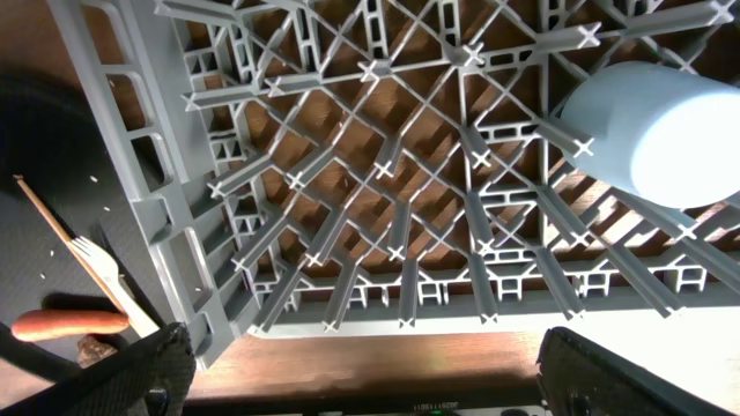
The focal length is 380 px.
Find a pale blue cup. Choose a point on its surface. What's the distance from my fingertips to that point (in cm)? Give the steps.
Where the fingertips would meet: pixel (365, 344), depth ~ 9.5 cm
Pale blue cup: pixel (653, 127), depth ~ 17.3 cm
Forward = object depth - fingertip depth = 17.3 - 9.5 = 7.8 cm
Right of the fingertips ~ 13.4 cm
Down from the fingertips ~ -7.2 cm
Straight-line distance = sqrt(forward**2 + right**2 + down**2) = sqrt(7.8**2 + 13.4**2 + (-7.2)**2) = 17.1 cm
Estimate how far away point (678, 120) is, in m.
0.169
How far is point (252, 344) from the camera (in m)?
0.402
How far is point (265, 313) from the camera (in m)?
0.286
